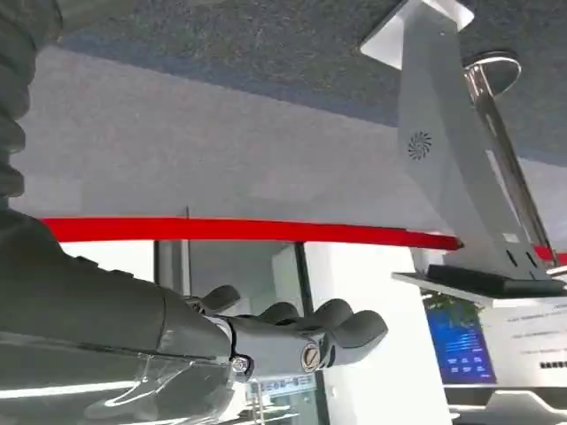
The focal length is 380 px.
Of the surface at <455, 246> and the surface at <207, 227>, nearest the camera position is the surface at <207, 227>.
Of the surface at <143, 232> and the surface at <461, 288>, nearest the camera position is the surface at <143, 232>.
The Euclidean distance from the surface at <143, 232> to the surface at <207, 227> measures 13.6 centimetres.
